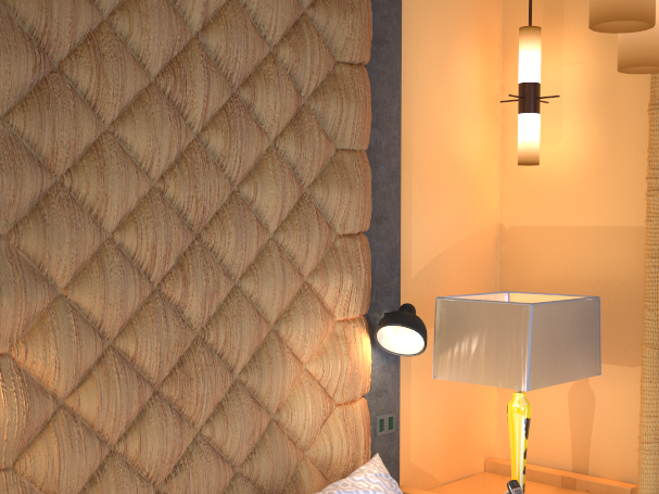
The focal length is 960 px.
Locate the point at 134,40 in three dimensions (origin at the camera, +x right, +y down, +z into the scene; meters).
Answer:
(-0.53, -0.56, 2.73)

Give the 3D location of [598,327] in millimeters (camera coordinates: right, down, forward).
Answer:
(999, 297, 3500)

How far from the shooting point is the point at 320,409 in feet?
10.6

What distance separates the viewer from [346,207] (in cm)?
330

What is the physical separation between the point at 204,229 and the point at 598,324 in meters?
1.52

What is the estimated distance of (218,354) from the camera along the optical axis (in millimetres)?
2963

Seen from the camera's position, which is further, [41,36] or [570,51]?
[570,51]

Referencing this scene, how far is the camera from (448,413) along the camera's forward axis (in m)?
3.88

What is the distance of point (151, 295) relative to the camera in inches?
110

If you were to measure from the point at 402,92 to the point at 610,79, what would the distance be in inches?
32.7

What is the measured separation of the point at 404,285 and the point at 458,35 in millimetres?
1044

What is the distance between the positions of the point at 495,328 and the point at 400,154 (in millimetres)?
747

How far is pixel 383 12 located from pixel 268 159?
2.60ft

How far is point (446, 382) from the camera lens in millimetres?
3864

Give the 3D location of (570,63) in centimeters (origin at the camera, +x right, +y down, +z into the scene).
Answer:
(97, -74, 384)

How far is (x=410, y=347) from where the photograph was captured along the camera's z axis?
3.45m

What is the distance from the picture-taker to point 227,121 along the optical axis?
294cm

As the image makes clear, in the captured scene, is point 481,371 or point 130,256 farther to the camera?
point 481,371

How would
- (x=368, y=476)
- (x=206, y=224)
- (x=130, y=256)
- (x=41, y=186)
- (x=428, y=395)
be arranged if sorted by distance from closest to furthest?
(x=41, y=186)
(x=130, y=256)
(x=206, y=224)
(x=368, y=476)
(x=428, y=395)

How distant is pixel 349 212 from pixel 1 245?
48.0 inches

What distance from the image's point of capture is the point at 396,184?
3.55m

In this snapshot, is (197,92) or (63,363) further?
(197,92)

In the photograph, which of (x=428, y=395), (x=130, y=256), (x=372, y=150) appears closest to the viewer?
(x=130, y=256)
